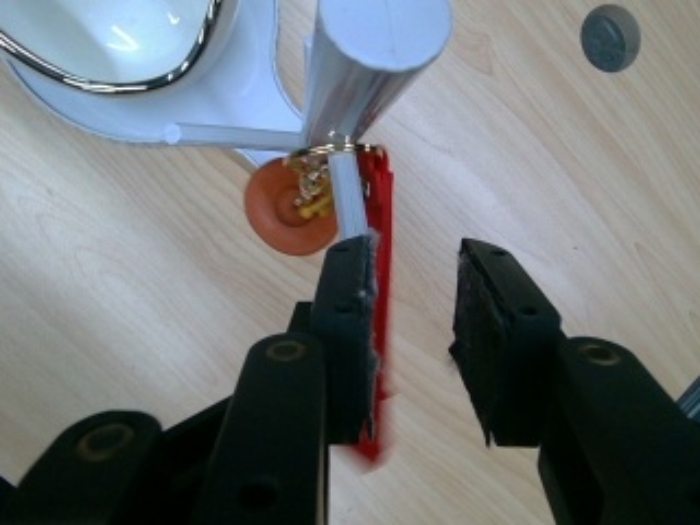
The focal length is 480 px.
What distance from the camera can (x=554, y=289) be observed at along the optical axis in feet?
1.16

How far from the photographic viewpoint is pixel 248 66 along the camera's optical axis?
0.30m

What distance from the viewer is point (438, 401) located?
0.35 metres

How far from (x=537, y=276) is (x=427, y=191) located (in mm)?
106

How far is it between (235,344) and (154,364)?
5.4cm

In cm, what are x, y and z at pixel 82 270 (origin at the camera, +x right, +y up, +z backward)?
(-17.2, -0.5, -31.3)

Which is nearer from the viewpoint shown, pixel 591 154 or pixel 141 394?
pixel 141 394

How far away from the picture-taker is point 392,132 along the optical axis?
32.9 cm

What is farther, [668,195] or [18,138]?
[668,195]

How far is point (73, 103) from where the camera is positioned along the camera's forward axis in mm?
295

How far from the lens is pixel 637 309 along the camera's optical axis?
36.2 centimetres

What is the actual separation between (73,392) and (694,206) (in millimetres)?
473

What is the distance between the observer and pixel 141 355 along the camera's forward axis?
0.32 m

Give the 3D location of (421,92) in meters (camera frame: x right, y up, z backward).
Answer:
(0.050, 0.118, -0.328)

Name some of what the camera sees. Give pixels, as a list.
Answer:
- red strip (381, 285)

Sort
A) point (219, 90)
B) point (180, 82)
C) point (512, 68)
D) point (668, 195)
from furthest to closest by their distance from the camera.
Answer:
1. point (668, 195)
2. point (512, 68)
3. point (219, 90)
4. point (180, 82)

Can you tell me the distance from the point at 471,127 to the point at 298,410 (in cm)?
31.1

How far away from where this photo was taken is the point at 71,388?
12.55 inches
